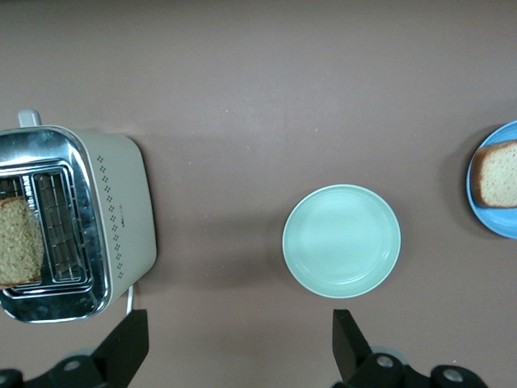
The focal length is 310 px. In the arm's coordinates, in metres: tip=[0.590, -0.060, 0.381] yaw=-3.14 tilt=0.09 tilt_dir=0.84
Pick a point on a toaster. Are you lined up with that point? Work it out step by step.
Toaster: at (81, 179)
Where the gripper would land: (269, 198)
Gap right in the image ≈ -0.218 m
Gap up in the image ≈ 0.053 m
Image right, in the arm's axes = (cos(yaw), sin(yaw)) = (cos(-3.14), sin(-3.14)) = (-1.000, -0.002)
Image up, in the arm's axes = (-sin(yaw), cos(yaw)) = (0.002, -1.000)
Move = gap right · image right + gap up · image up = -0.218 · (-1.000, -0.002) + 0.053 · (0.002, -1.000) = (0.218, -0.053) m
Goal = tip + move = (0.590, -0.060) + (0.218, -0.053) = (0.808, -0.113) m
Length of the move = √(0.218² + (-0.053)²) = 0.224 m
Lined up (within 0.02 m)? 0.224 ≥ 0.02, so no
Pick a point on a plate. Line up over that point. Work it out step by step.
Plate: at (342, 234)
Where the gripper would land: (269, 198)
Gap right in the image ≈ 0.127 m
Gap up in the image ≈ -0.064 m
Image right, in the arm's axes = (cos(yaw), sin(yaw)) = (cos(-3.14), sin(-3.14)) = (-1.000, -0.002)
Image up, in the arm's axes = (-sin(yaw), cos(yaw)) = (0.002, -1.000)
Move = gap right · image right + gap up · image up = 0.127 · (-1.000, -0.002) + (-0.064) · (0.002, -1.000) = (-0.127, 0.064) m
Goal = tip + move = (0.590, -0.060) + (-0.127, 0.064) = (0.463, 0.004) m
Length of the move = √((-0.127)² + 0.064²) = 0.142 m
Lined up already (within 0.02 m)? 0.142 ≥ 0.02, so no
